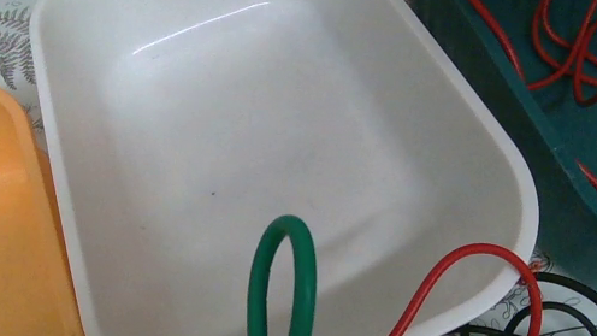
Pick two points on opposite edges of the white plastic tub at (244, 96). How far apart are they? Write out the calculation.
Actual span ≈ 16.7 cm
Opposite edges: (54, 184), (482, 102)
Span in the image = √((482 - 54)² + (184 - 102)²) = 436 px
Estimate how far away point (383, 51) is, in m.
0.221
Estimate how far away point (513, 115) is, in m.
0.183
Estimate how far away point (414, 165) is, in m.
0.231
